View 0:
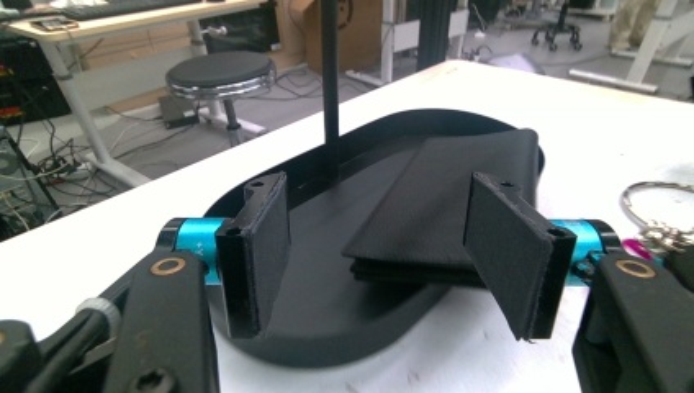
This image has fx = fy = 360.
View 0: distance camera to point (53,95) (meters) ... 1.93
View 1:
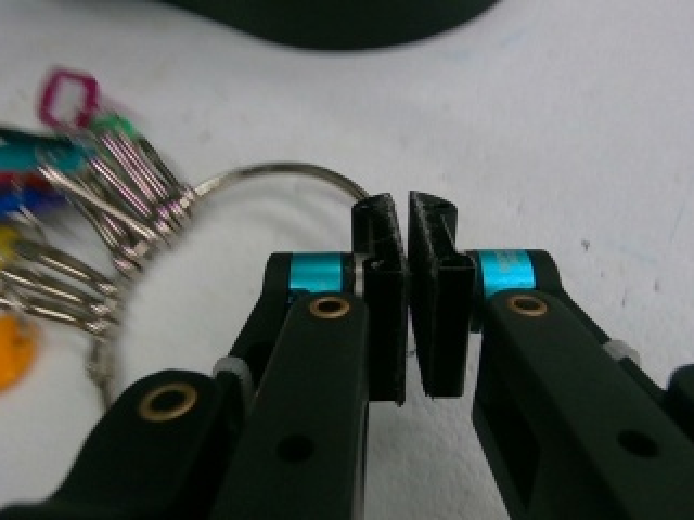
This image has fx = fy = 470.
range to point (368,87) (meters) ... 0.17
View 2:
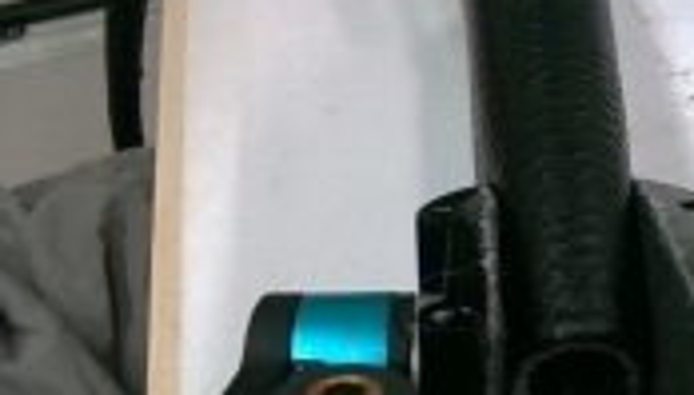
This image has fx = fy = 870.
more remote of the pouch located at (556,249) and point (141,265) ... point (141,265)
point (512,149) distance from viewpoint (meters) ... 0.14
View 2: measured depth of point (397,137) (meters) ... 0.25
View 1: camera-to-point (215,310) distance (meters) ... 0.13
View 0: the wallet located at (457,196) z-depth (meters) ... 0.22
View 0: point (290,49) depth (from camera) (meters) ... 2.59
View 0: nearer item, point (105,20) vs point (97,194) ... point (105,20)
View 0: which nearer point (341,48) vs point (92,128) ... point (92,128)
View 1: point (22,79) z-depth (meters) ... 0.20
